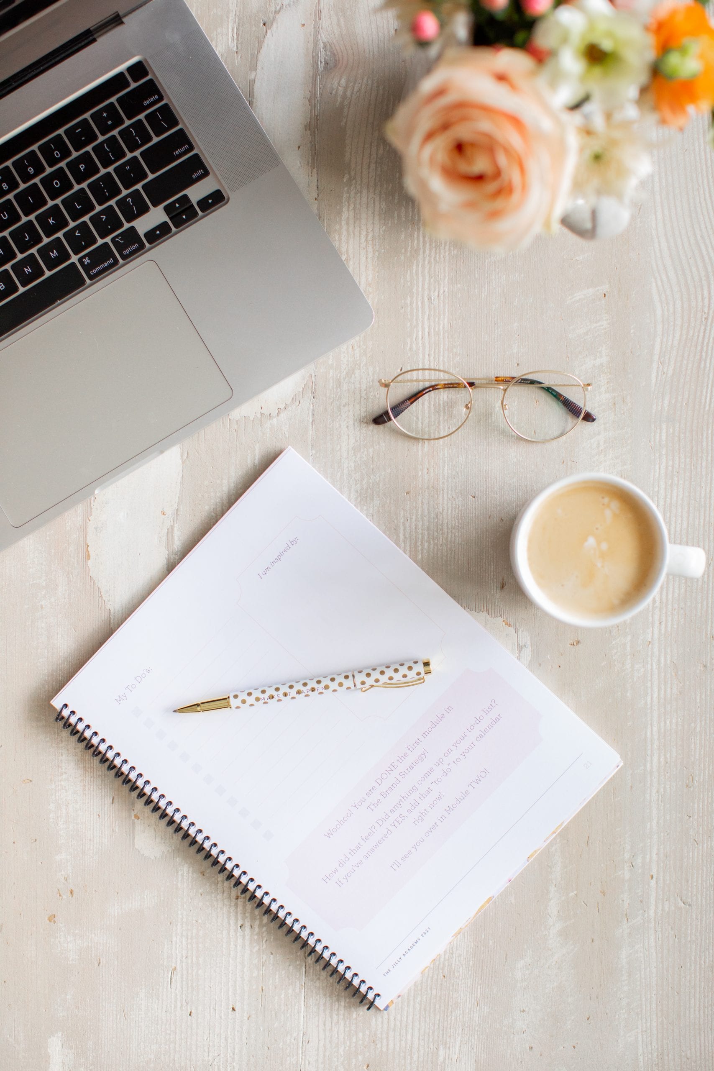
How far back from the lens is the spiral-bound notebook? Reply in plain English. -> Measured from the camera, the spiral-bound notebook is 542 millimetres away.
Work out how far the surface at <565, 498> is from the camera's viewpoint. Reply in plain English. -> The distance between the lens and the surface at <565, 498> is 505 millimetres.
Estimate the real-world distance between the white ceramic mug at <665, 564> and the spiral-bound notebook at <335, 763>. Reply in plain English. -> The straight-line distance between the white ceramic mug at <665, 564> and the spiral-bound notebook at <335, 763> is 224 millimetres.
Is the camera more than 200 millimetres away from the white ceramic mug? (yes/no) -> Yes
